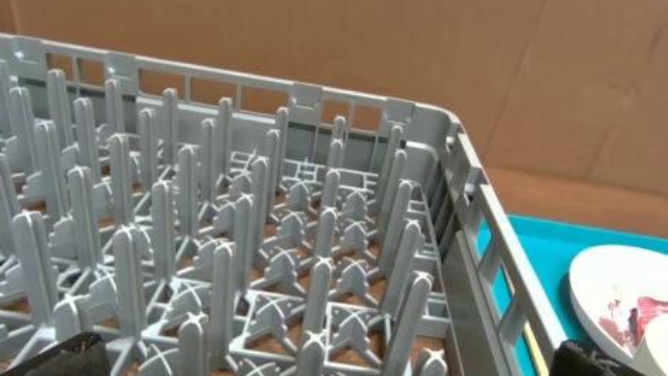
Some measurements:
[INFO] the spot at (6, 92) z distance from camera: 450 mm
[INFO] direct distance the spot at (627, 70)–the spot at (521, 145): 146 mm
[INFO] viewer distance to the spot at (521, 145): 605 mm
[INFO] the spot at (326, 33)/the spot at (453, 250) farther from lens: the spot at (326, 33)
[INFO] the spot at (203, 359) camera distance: 206 mm
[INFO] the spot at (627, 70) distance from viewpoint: 550 mm
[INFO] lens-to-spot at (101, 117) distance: 482 mm
